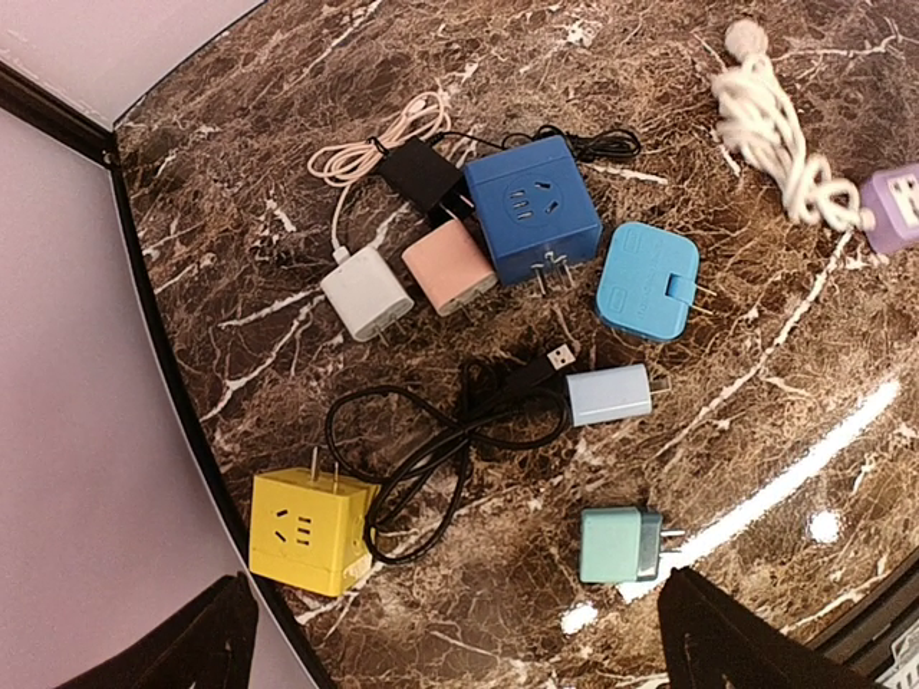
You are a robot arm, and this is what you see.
<question>Sweeping a vertical line from the image's left edge toward its right, would it reach the white charger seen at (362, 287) before the blue square adapter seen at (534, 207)?</question>
<answer>yes</answer>
<question>So that the arms' paths don't cross, which object should the right-hand arm in the image handle, the blue square adapter or the white charger?</question>
<answer>the blue square adapter</answer>
